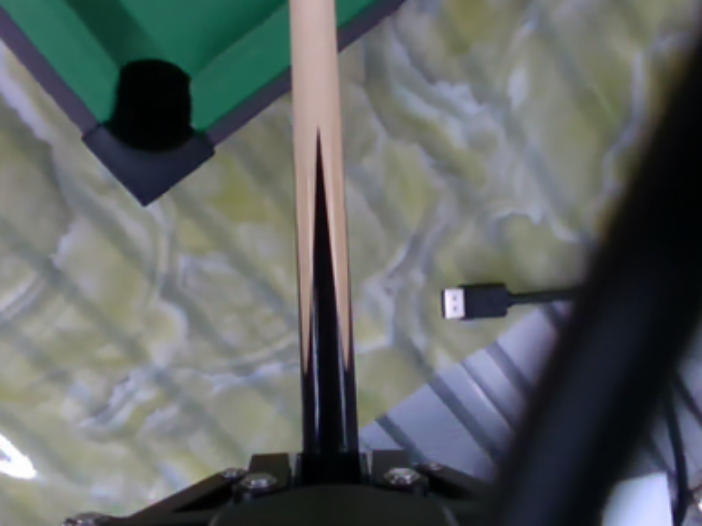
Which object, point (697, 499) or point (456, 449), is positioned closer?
point (456, 449)

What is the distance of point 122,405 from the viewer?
46.2 centimetres

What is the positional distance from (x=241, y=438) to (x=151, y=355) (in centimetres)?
7.7

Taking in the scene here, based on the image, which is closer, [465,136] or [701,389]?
[465,136]

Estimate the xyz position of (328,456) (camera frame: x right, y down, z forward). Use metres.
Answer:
(-0.004, 0.038, 0.161)

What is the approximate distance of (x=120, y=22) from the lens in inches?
13.00

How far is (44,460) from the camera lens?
18.37 inches

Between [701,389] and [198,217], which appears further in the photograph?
[701,389]

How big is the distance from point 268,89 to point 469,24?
0.428ft

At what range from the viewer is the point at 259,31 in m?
0.33

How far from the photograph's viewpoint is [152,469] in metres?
0.48

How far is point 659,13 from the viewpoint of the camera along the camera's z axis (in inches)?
16.71

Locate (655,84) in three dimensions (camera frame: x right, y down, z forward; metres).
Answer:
(0.163, -0.096, 0.440)

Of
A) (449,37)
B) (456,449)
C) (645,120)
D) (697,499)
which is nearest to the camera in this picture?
(449,37)

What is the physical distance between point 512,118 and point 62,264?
24.9 centimetres

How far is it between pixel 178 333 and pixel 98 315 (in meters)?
0.04

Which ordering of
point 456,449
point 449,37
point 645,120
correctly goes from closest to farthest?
1. point 449,37
2. point 645,120
3. point 456,449

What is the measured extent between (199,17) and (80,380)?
22.1cm

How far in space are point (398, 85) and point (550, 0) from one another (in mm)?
87

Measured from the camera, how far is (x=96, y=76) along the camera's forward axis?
12.67 inches

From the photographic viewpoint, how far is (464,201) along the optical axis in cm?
44.9

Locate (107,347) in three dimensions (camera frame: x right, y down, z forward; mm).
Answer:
(-134, 47, 447)

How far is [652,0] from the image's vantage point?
42.1 cm
